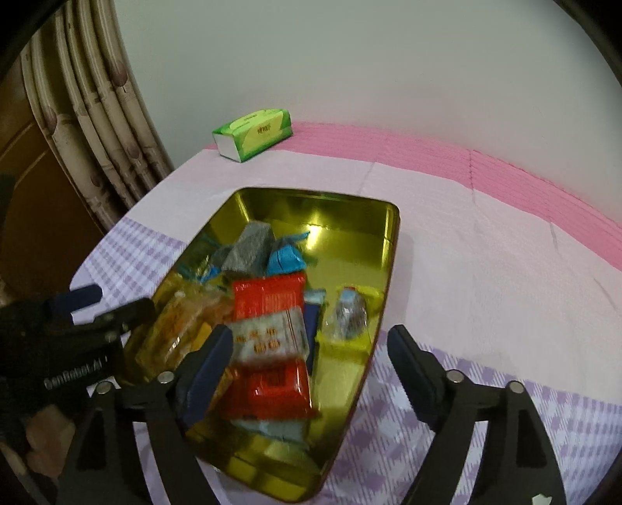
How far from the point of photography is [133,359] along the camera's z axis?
0.147m

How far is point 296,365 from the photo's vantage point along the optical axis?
144 millimetres

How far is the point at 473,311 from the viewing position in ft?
0.567

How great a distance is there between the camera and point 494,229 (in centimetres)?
22.3

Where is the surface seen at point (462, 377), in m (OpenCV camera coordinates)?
(0.051, 0.038, 0.062)

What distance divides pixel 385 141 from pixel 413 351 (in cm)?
40.2

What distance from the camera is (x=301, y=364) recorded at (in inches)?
5.71

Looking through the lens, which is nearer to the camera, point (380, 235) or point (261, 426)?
point (261, 426)

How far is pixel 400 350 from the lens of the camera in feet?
0.283

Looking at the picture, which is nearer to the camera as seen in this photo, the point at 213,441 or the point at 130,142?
the point at 213,441

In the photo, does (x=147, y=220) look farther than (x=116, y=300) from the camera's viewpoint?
Yes

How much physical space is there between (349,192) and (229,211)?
0.491ft

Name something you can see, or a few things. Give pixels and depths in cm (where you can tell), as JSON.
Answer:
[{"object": "yellow-wrapped candy", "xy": [347, 317], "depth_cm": 16.8}, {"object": "gold tin", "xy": [390, 248]}]

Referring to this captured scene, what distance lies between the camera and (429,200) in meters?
0.266

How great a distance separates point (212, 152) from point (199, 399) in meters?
0.535

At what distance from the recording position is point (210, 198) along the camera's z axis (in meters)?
0.338

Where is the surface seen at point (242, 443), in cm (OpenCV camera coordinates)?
(-5.0, 13.2, 13.5)

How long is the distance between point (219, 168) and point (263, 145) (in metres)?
0.095
